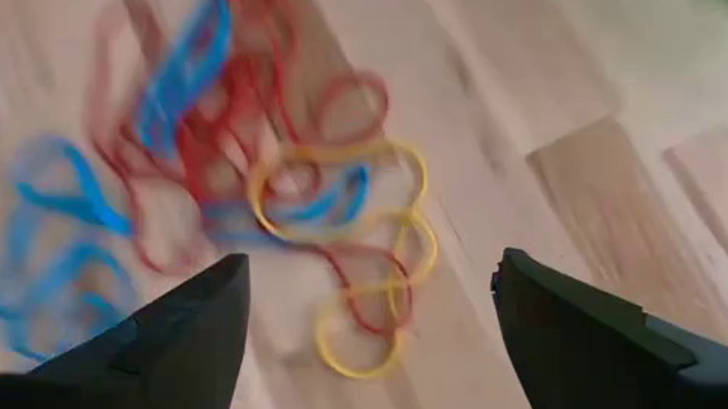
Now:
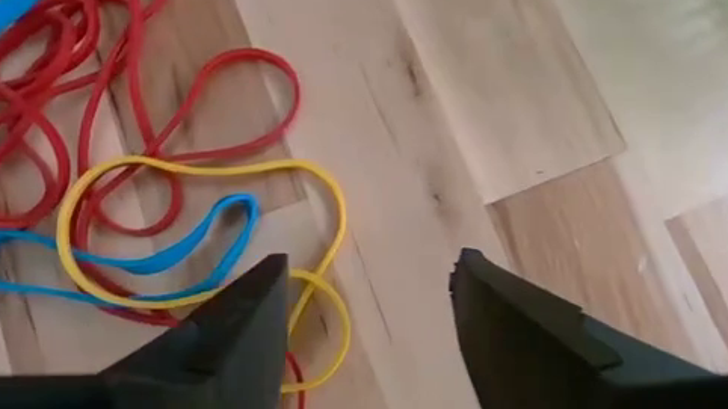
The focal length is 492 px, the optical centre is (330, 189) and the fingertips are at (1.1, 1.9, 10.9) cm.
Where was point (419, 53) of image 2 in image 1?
[464, 57]
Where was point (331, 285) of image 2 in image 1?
[421, 217]
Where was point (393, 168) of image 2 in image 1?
[455, 138]
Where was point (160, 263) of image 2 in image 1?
[311, 213]
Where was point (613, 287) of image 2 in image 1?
[623, 204]
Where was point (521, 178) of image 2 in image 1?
[546, 136]
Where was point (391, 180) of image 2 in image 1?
[455, 146]
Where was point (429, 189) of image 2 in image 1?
[481, 150]
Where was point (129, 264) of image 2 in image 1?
[292, 216]
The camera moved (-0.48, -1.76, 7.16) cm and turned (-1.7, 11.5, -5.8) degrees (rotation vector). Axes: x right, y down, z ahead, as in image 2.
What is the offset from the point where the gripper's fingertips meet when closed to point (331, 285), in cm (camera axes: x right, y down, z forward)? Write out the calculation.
In image 1: (421, 217)
Lens distortion: small
With the camera's turn undone = (421, 217) rotated by (1.7, -11.5, 5.8) degrees = (319, 206)
Shift in y = 206 − 285 = -79 px
Pixels from centre = 206 − 189 = 17 px
Depth = (focal length × move down − pixels from centre × move ahead) ÷ shift = (492 × (-1.76) − 17 × 7.16) ÷ (-79) = (-865.92 − 121.72) ÷ (-79) = -987.64 ÷ (-79) = 12.5 cm
Right of the camera = (x − centre x) × depth ÷ focal length = (331 − 330) × 12.5 ÷ 492 = 0.0 cm
Down from the camera = (y − centre y) × depth ÷ focal length = (285 − 189) × 12.5 ÷ 492 = 2.4 cm
Offset = (right, down, depth) − fingertips = (0.0, 2.4, 12.5) − (1.1, 1.9, 10.9) = (-1.1, 0.5, 1.6) cm
Between the fingers? maybe
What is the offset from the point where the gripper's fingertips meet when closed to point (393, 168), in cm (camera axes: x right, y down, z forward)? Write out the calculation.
In image 1: (455, 138)
Lens distortion: small
With the camera's turn undone = (455, 138) rotated by (1.7, -11.5, 5.8) degrees = (359, 133)
Shift in y = 133 − 168 = -35 px
Pixels from centre = 133 − 189 = -56 px
Depth = (focal length × move down − pixels from centre × move ahead) ÷ shift = (492 × (-1.76) − (-56) × 7.16) ÷ (-35) = (-865.92 − (-400.96)) ÷ (-35) = -464.96 ÷ (-35) = 13.3 cm
Right of the camera = (x − centre x) × depth ÷ focal length = (393 − 330) × 13.3 ÷ 492 = 1.7 cm
Down from the camera = (y − centre y) × depth ÷ focal length = (168 − 189) × 13.3 ÷ 492 = -0.6 cm
Offset = (right, down, depth) − fingertips = (1.7, -0.6, 13.3) − (1.1, 1.9, 10.9) = (0.6, -2.5, 2.4) cm
Between the fingers? no
